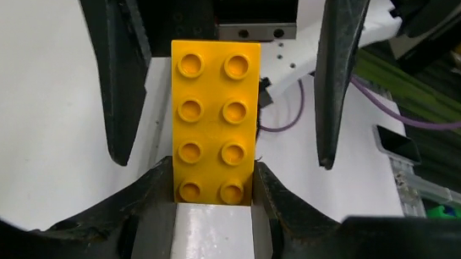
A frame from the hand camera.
1. Planning a pinch grasp on the yellow brick at column 214, row 73: how wide is it?
The yellow brick at column 214, row 73 measures 0.032 m across.
2. Please estimate the real-world length of the yellow brick at column 214, row 73, taking its longest visible dimension.
The actual length of the yellow brick at column 214, row 73 is close to 0.064 m.
